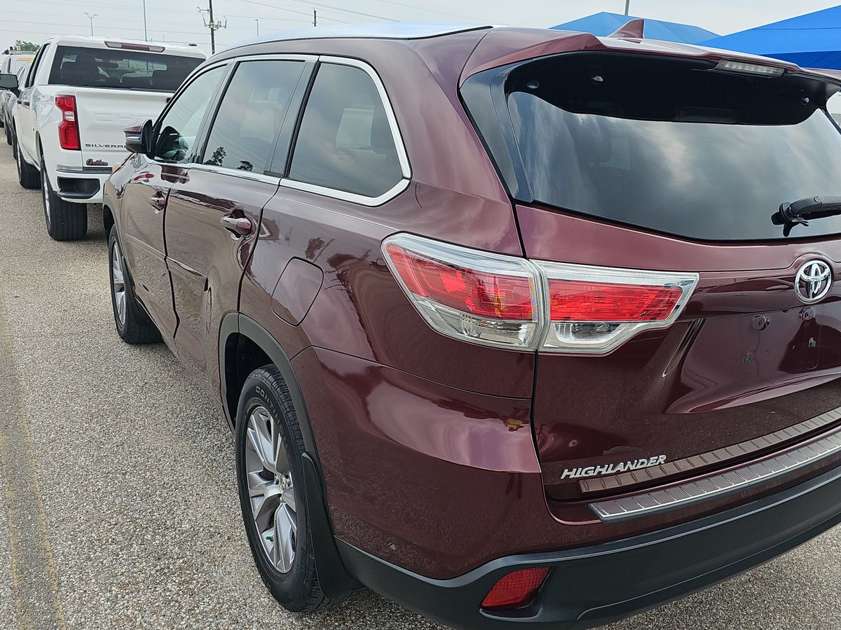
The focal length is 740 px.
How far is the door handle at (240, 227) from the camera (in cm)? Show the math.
Opposite edges: (221, 222), (255, 225)
Physical span ≈ 10.5 cm
Span in pixels = √((255 - 221)² + (225 - 222)²) = 34 px
Depth = focal length · physical span / span in pixels = 740 · 10.5 / 34 = 228.5 cm
